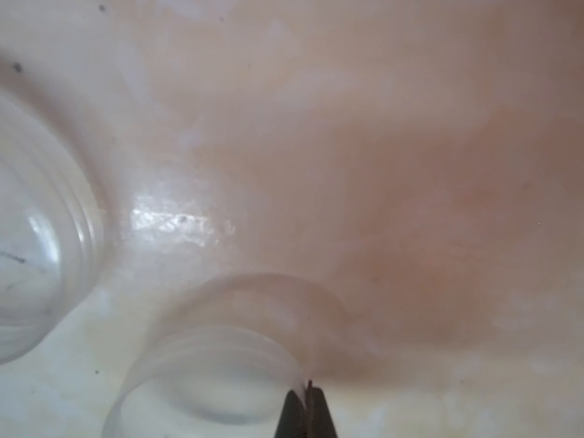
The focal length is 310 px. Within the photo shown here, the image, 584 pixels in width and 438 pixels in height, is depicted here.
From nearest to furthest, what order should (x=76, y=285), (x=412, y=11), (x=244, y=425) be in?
(x=412, y=11), (x=76, y=285), (x=244, y=425)

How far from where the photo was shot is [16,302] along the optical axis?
9.4 centimetres

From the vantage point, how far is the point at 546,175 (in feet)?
0.269

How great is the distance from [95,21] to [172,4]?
17mm

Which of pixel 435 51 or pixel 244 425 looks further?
pixel 244 425

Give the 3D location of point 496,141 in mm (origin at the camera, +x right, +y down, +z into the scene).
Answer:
(52, -18, 79)

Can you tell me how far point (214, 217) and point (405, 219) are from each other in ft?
0.171

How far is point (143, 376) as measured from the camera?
103mm

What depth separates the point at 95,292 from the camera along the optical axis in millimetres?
93

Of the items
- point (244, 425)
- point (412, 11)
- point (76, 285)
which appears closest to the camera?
point (412, 11)

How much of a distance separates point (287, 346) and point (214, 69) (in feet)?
0.252

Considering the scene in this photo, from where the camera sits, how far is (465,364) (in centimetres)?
10.5

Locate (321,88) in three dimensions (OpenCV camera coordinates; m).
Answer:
(0.007, -0.028, 0.075)

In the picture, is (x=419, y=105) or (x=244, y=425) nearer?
(x=419, y=105)

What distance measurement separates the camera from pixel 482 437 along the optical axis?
117 millimetres

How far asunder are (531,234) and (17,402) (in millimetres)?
172

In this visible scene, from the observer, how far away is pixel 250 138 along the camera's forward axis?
0.078 meters

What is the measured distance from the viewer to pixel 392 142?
7.9cm

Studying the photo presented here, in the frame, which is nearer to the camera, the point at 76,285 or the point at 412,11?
the point at 412,11

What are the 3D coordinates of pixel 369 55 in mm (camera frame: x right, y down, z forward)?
(18, -35, 72)

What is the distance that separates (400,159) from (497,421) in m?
0.105

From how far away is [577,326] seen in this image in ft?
0.327

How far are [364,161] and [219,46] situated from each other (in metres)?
0.042
